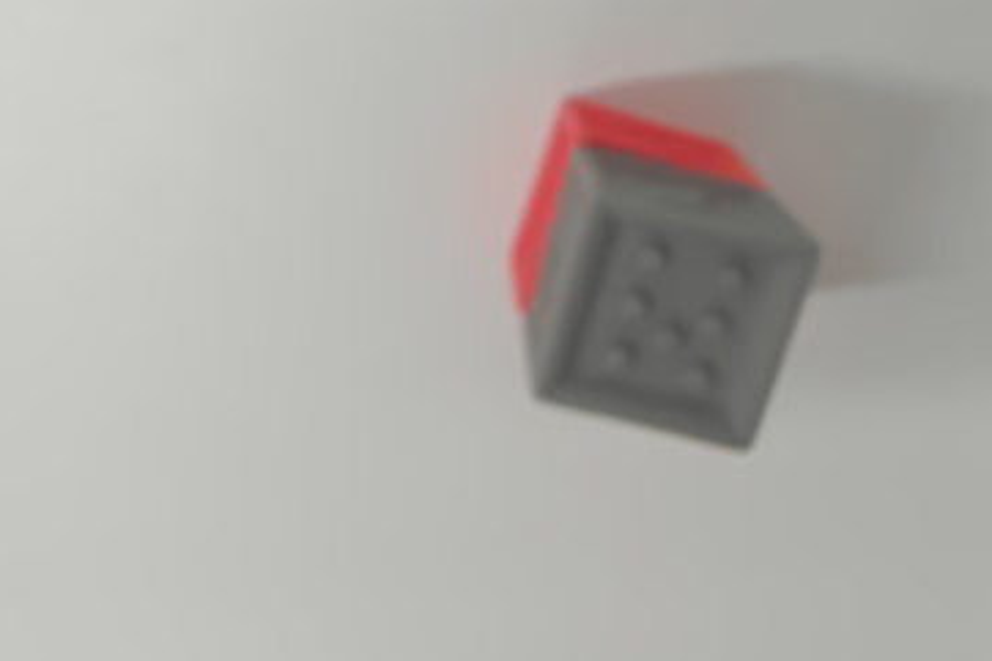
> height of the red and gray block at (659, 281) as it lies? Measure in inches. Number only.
4.1
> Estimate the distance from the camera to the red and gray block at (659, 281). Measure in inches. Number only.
12.8
